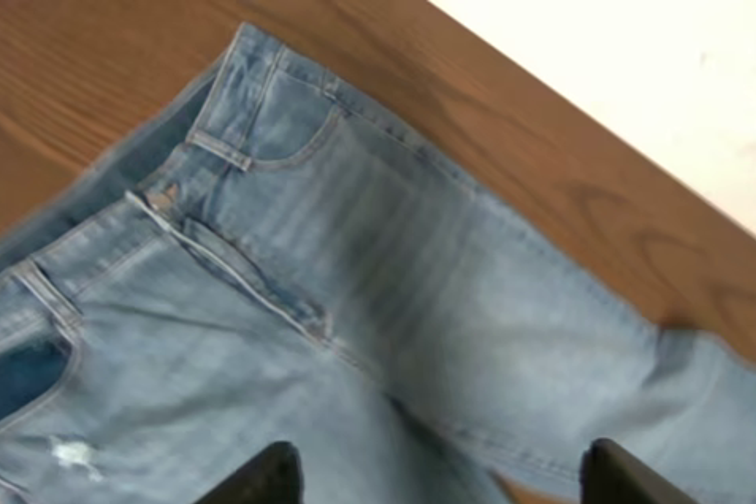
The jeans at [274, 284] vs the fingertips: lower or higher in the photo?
Higher

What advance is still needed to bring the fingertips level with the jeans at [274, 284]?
About 30.9 centimeters

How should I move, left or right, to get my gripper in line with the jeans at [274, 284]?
Left

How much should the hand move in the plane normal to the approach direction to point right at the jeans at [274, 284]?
Left by 13.8 centimeters and down by 11.3 centimeters

